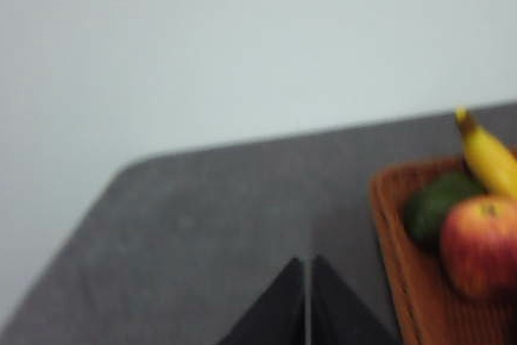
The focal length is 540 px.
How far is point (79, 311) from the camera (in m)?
0.47
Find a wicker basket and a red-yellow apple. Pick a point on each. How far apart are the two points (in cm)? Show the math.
Wicker basket: at (456, 333), depth ≈ 36.7 cm
Red-yellow apple: at (491, 240), depth ≈ 36.0 cm
Offset in the image plane ≈ 6.7 cm
Depth offset = 36.7 - 36.0 = 0.7 cm
Straight-line distance = sqrt(offset in the image plane^2 + depth offset^2) = sqrt(6.7^2 + 0.7^2) = 6.7 cm
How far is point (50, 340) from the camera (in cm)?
43.6
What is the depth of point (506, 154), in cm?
44.7
